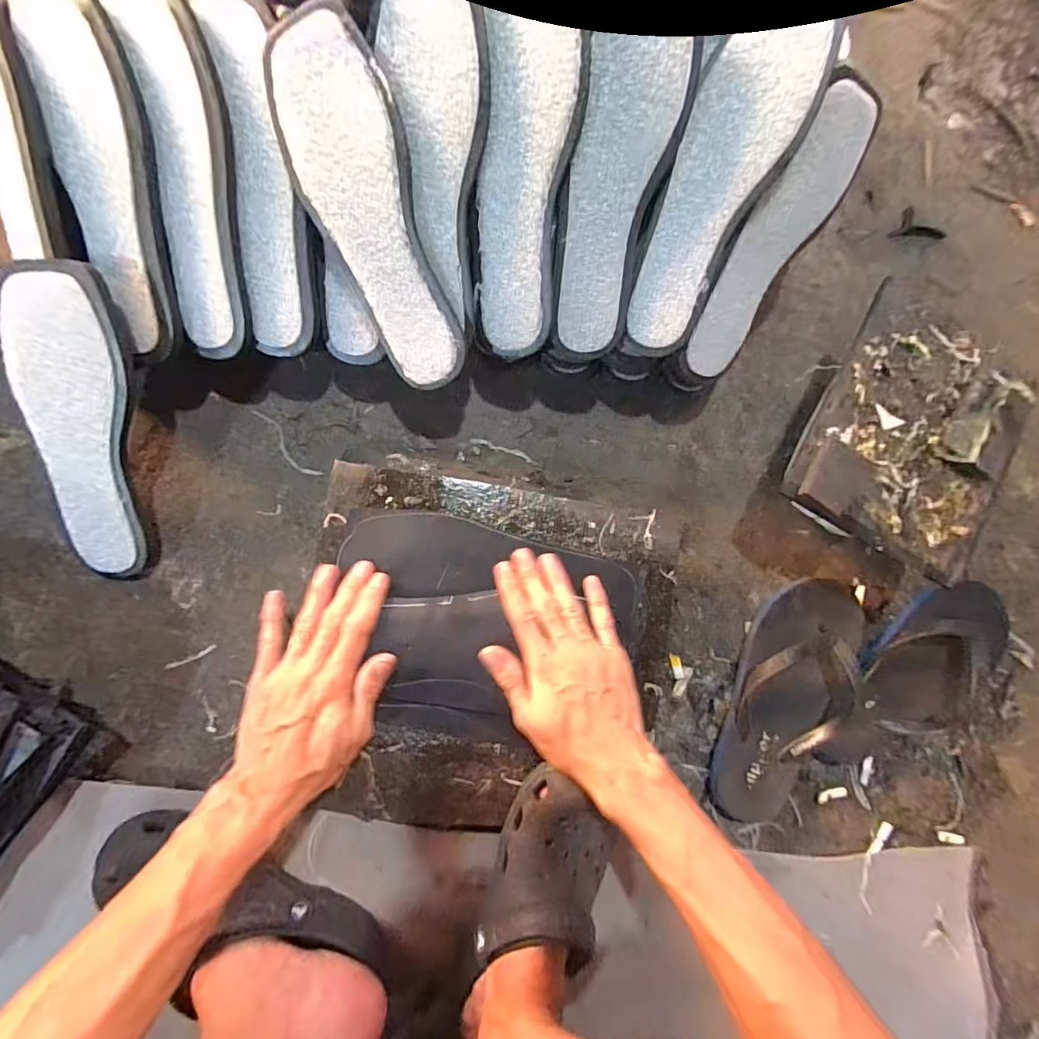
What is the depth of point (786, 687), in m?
0.47
